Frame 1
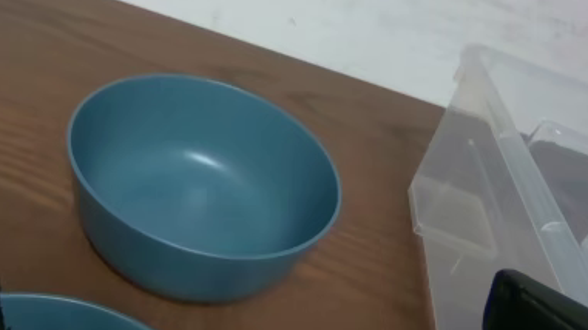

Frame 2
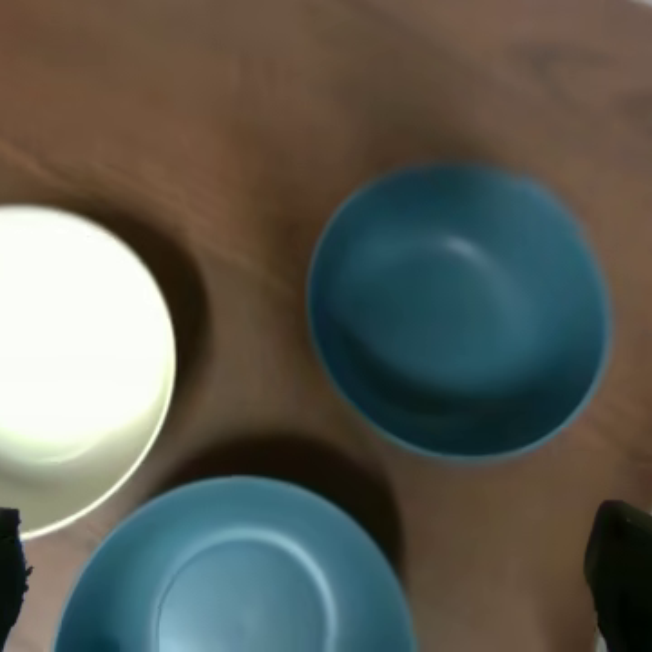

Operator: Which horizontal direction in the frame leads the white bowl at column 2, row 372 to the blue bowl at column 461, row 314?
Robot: right
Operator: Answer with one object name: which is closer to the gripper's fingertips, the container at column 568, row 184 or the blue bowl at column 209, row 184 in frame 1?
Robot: the blue bowl
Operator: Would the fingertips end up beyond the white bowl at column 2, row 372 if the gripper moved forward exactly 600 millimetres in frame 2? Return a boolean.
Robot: true
